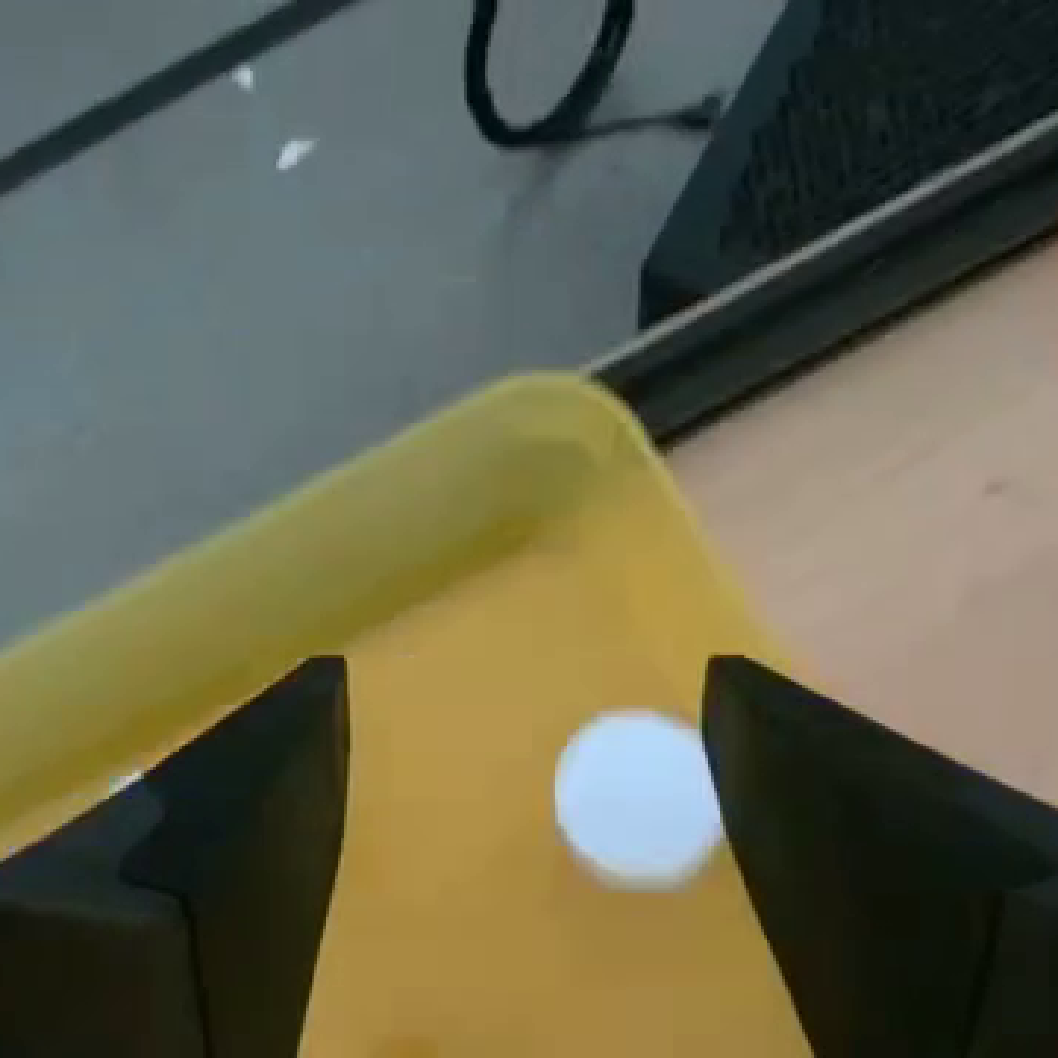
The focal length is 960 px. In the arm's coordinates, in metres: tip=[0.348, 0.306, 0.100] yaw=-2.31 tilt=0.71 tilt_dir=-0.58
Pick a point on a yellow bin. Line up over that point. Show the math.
Yellow bin: pixel (486, 562)
Spot straight below the gripper: (547, 756)
Error right in the picture ≈ -0.015 m
Error up in the picture ≈ 0.053 m
Picture right, in the arm's axes = (cos(yaw), sin(yaw)) = (cos(-2.31), sin(-2.31)) = (-0.674, -0.739)
Picture up, in the arm's axes = (-sin(yaw), cos(yaw)) = (0.739, -0.674)
Move = error right × picture right + error up × picture up = -0.015 × (-0.674, -0.739) + 0.053 × (0.739, -0.674) = (0.049, -0.025) m
New position = tip + move = (0.348, 0.306) + (0.049, -0.025) = (0.397, 0.281) m
Length of the move = √(0.049² + (-0.025)²) = 0.055 m
Lined up before the move (within 0.02 m)? 0.055 ≥ 0.02, so no
